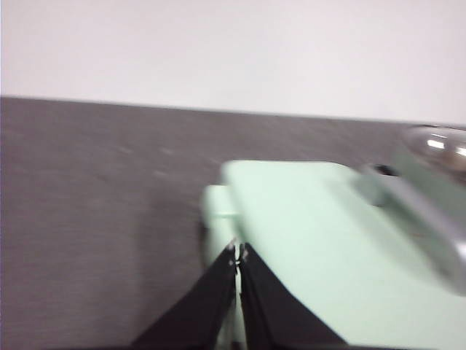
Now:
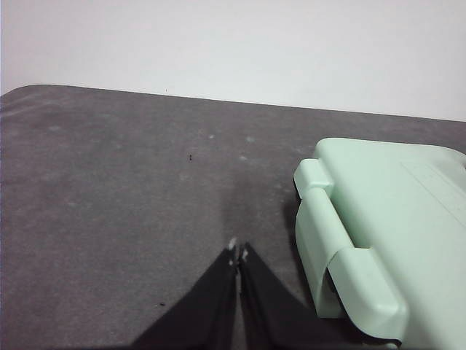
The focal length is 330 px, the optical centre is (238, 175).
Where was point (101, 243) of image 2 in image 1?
[5, 291]
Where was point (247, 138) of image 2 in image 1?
[163, 150]
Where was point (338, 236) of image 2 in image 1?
hidden
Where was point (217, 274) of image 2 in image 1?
on the gripper
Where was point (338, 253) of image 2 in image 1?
hidden
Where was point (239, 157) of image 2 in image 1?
[155, 173]
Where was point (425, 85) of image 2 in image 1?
[330, 88]
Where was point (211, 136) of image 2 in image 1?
[125, 150]
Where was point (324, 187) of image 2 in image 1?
[229, 217]
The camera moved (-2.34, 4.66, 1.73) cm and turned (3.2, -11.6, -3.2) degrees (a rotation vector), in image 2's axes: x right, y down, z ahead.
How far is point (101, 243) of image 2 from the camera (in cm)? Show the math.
In image 1: (5, 291)
Lens distortion: small
Corrected for the turn = (5, 291) rotated by (-3.2, 11.6, 3.2) degrees = (85, 288)
Disparity in y = 288 - 243 = 45 px
Pixels from centre = 288 - 175 = 113 px
Depth = (focal length × move down - pixels from centre × move ahead) / disparity = (330 × 4.66 - 113 × 1.73) / 45 = (1537.8 - 195.49) / 45 = 1342.31 / 45 = 29.8 cm
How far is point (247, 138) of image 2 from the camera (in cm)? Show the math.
In image 1: (163, 150)
Lens distortion: small
Corrected for the turn = (163, 150) rotated by (-3.2, 11.6, 3.2) degrees = (232, 167)
Disparity in y = 167 - 138 = 29 px
Pixels from centre = 167 - 175 = -8 px
Depth = (focal length × move down - pixels from centre × move ahead) / disparity = (330 × 4.66 - (-8) × 1.73) / 29 = (1537.8 - (-13.84)) / 29 = 1551.64 / 29 = 53.5 cm
